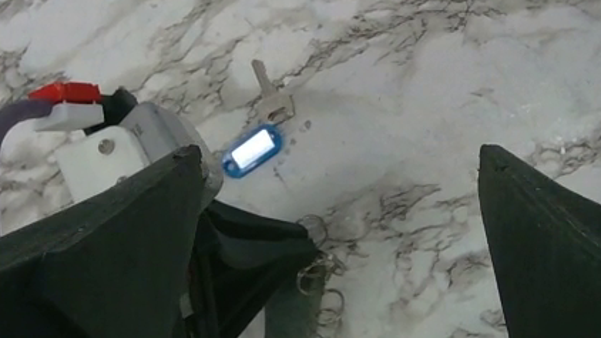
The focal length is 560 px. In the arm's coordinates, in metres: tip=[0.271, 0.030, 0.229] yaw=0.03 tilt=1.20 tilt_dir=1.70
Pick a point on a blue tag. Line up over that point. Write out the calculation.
Blue tag: pixel (261, 144)
Going straight down, the gripper lands at: (441, 222)
Gap right in the picture ≈ -0.120 m
Gap up in the picture ≈ 0.056 m
Picture right, in the arm's axes = (cos(yaw), sin(yaw)) = (cos(0.03), sin(0.03)) = (1.000, 0.030)
Picture up, in the arm's axes = (-sin(yaw), cos(yaw)) = (-0.030, 1.000)
Move = gap right * picture right + gap up * picture up = -0.120 * (1.000, 0.030) + 0.056 * (-0.030, 1.000) = (-0.122, 0.052) m
Target = tip + move = (0.271, 0.030) + (-0.122, 0.052) = (0.149, 0.082) m
Length of the move = sqrt((-0.122)^2 + 0.052^2) = 0.133 m
Lined up to begin with (within 0.02 m)? 0.133 >= 0.02, so no
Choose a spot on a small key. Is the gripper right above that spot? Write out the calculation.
Small key: pixel (277, 106)
Going straight down, the gripper lands at: (441, 222)
Gap right in the picture ≈ -0.111 m
Gap up in the picture ≈ 0.083 m
Picture right, in the arm's axes = (cos(yaw), sin(yaw)) = (cos(0.03), sin(0.03)) = (1.000, 0.030)
Picture up, in the arm's axes = (-sin(yaw), cos(yaw)) = (-0.030, 1.000)
Move = gap right * picture right + gap up * picture up = -0.111 * (1.000, 0.030) + 0.083 * (-0.030, 1.000) = (-0.113, 0.080) m
Target = tip + move = (0.271, 0.030) + (-0.113, 0.080) = (0.158, 0.110) m
Length of the move = sqrt((-0.113)^2 + 0.080^2) = 0.138 m
Lined up (within 0.02 m)? 0.138 >= 0.02, so no
